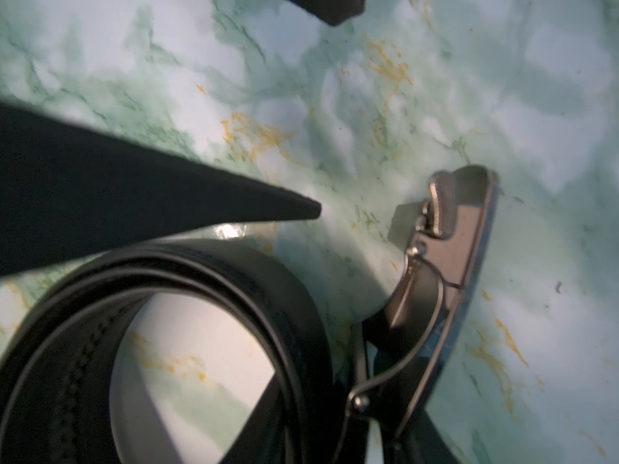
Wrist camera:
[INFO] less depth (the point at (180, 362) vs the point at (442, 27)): point at (442, 27)
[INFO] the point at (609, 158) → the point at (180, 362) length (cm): 18.7
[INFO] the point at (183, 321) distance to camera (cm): 12.5
